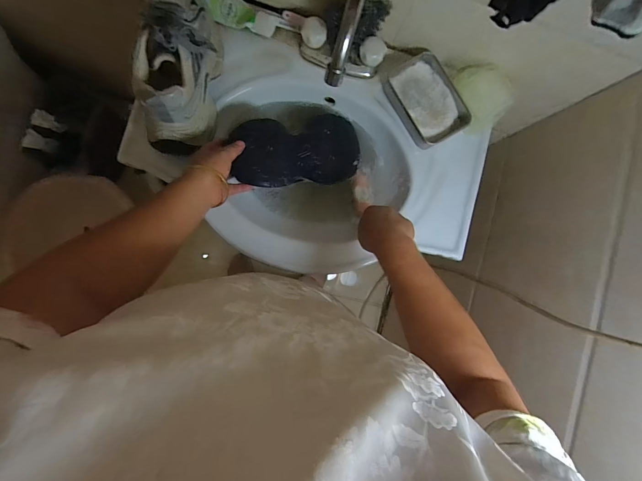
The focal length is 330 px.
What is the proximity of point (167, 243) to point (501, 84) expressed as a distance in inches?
22.58

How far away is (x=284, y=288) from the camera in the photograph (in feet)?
1.068

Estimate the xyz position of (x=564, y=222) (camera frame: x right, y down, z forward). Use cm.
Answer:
(42.6, -3.2, 57.2)

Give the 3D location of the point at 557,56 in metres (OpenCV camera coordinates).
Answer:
(0.350, -0.272, 0.483)

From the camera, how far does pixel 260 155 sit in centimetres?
50.7

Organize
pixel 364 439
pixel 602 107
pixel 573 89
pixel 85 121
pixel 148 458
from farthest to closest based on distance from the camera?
pixel 85 121 → pixel 573 89 → pixel 602 107 → pixel 364 439 → pixel 148 458

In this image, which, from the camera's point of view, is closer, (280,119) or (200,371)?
(200,371)

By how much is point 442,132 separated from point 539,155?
0.248 meters

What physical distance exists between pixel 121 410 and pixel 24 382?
3.7 centimetres

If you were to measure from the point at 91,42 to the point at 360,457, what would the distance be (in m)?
1.059

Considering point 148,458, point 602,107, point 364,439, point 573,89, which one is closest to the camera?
point 148,458

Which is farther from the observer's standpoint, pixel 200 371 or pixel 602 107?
pixel 602 107

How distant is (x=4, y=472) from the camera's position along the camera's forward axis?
0.343ft

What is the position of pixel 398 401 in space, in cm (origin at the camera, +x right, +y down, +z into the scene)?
(4.3, 8.9, 18.0)

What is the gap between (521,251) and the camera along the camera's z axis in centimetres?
64.9

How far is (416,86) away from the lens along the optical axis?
57.5cm

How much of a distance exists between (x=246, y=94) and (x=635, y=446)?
0.714 metres

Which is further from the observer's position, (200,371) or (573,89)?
(573,89)

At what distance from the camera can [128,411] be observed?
137 millimetres

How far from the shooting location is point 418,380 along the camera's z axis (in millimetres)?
207

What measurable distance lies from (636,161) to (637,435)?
35.7 centimetres

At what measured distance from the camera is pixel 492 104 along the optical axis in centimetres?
56.4

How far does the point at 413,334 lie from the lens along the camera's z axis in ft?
1.176
